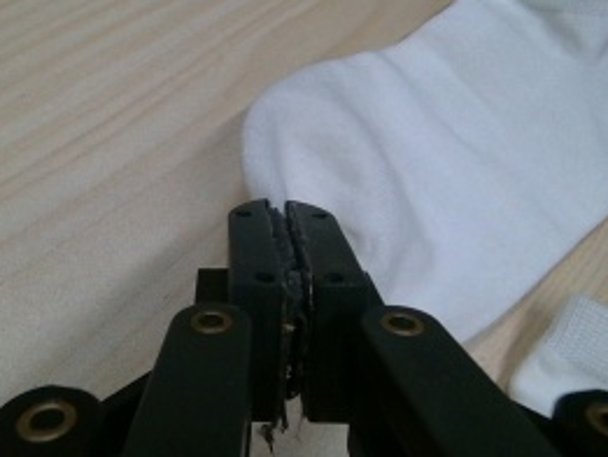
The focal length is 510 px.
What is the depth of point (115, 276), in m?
0.119
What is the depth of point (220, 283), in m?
0.088
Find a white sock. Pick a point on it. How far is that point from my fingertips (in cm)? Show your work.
Where the fingertips would meet: at (281, 248), depth ≈ 11.2 cm
White sock: at (469, 138), depth ≈ 15.1 cm
Forward = object depth − fingertip depth = 15.1 − 11.2 = 3.9 cm
Right of the fingertips ≈ 6.0 cm
Down from the fingertips ≈ -3.1 cm
Straight-line distance = √(forward² + right² + down²) = √(3.9² + 6.0² + (-3.1)²) = 7.8 cm
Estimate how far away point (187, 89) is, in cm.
14.8
